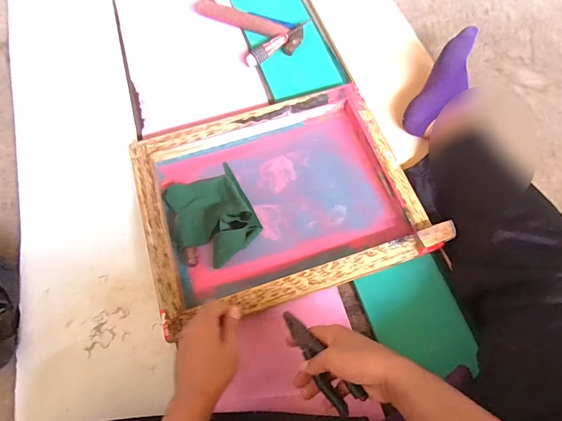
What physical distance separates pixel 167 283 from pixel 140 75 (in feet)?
1.52

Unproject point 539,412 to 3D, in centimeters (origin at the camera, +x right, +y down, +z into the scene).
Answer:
(31.0, 24.4, 43.7)

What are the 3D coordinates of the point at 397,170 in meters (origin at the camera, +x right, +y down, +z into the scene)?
(0.212, -0.074, 0.663)

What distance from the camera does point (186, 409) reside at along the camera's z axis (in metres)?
0.40

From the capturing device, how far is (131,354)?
1.887 feet

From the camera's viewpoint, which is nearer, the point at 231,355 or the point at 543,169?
the point at 231,355

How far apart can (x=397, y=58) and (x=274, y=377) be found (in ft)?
2.29

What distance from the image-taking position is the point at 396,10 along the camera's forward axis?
865 mm

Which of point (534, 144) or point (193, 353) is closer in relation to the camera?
point (193, 353)

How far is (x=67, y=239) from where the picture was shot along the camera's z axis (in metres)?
0.65

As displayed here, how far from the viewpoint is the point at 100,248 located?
652 millimetres

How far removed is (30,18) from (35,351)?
72.0 cm

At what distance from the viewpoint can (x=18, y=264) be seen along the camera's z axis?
623 mm

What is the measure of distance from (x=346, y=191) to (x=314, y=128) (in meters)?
0.15

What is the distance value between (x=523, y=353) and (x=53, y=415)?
0.67 m

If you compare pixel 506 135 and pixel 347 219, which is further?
pixel 506 135

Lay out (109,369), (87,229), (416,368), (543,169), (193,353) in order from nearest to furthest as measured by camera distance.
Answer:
(416,368), (193,353), (109,369), (87,229), (543,169)

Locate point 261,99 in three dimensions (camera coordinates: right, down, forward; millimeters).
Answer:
(-42, -238, 777)

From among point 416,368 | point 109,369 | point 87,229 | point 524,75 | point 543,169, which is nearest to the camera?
point 416,368

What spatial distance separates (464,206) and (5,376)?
783 millimetres

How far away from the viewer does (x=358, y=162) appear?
28.17 inches

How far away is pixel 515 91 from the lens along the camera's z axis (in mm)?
810

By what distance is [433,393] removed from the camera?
1.230 ft
